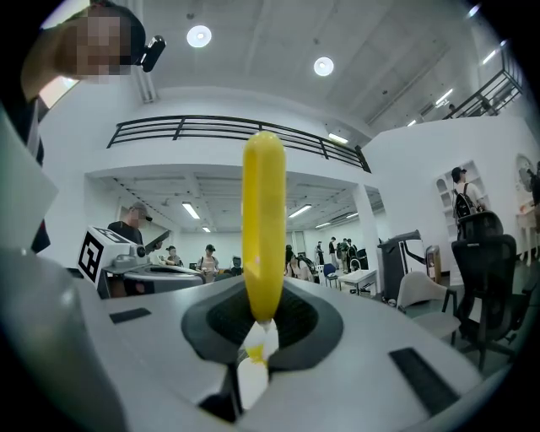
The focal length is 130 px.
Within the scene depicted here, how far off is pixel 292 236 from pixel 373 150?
4.601m

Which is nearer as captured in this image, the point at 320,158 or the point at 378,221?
the point at 320,158

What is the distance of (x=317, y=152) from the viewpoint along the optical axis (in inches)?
100.92

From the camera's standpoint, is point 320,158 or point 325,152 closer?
point 320,158

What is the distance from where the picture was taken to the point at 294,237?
232.45 inches

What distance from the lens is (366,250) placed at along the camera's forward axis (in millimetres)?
2257

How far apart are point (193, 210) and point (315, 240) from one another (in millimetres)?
5230

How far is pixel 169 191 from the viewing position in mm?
2574

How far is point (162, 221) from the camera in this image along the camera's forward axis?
4.149 m

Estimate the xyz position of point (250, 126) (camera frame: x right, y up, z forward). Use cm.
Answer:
(-38.5, 184.0, 236.9)

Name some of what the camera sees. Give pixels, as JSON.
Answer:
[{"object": "handle", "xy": [263, 227]}]

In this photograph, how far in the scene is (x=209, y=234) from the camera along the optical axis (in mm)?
5888

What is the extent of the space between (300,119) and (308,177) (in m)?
2.462

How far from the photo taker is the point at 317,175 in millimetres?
2130

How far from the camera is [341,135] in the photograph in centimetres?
510.3

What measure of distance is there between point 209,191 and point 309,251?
488.5 centimetres

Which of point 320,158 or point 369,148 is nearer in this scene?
point 320,158

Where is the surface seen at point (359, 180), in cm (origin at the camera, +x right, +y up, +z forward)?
(207.3, 76.4, 251.9)
